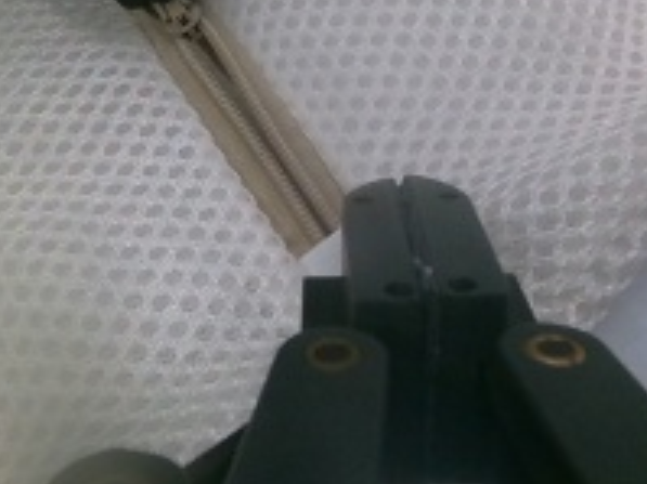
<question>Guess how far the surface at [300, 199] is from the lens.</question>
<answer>10.2 cm</answer>
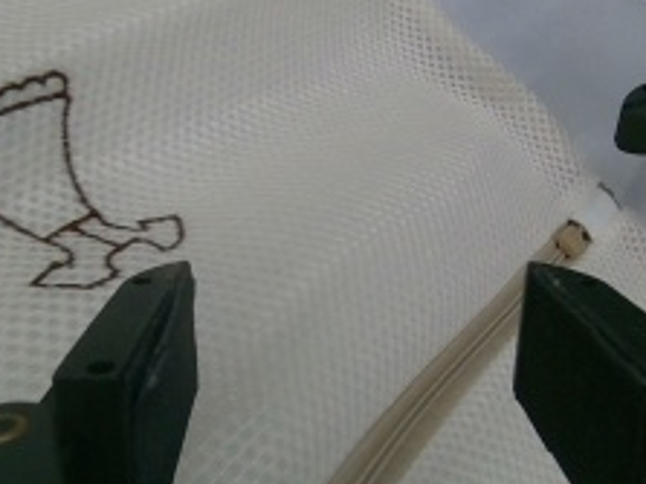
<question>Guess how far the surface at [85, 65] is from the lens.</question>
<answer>20.2 cm</answer>
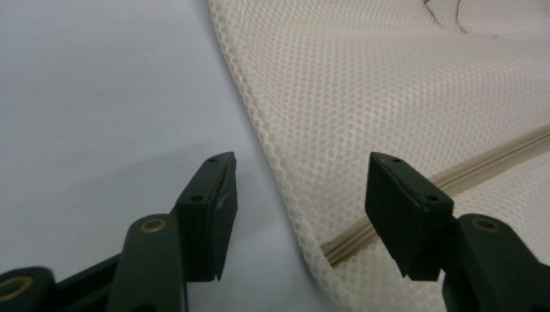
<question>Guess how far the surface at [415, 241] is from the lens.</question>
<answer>7.1 cm</answer>
